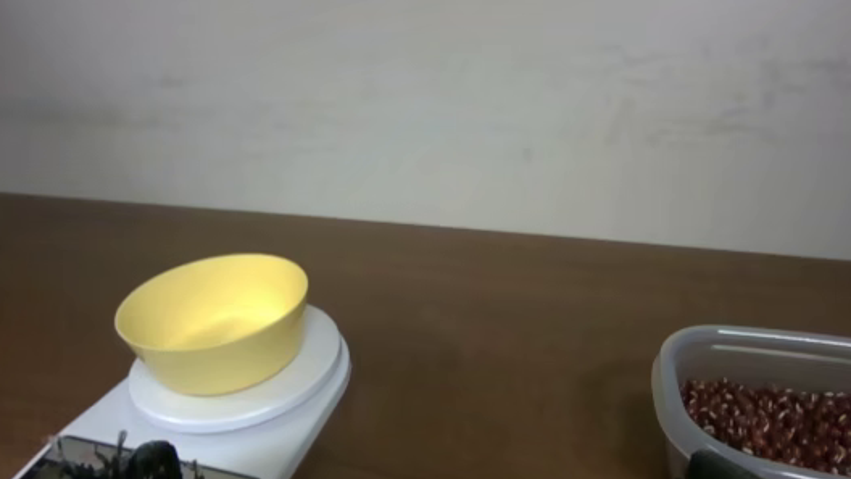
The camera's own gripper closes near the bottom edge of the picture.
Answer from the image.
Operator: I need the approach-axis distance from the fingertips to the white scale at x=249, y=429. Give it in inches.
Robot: 7.1 inches
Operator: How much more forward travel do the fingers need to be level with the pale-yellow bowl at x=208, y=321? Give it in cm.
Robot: 26.8 centimetres
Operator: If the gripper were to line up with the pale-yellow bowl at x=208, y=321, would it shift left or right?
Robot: left
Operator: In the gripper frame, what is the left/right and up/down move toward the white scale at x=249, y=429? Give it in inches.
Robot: left: 4.5 inches and down: 5.6 inches
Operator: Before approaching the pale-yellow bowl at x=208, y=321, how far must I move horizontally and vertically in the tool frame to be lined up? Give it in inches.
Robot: left: 6.7 inches and down: 4.6 inches
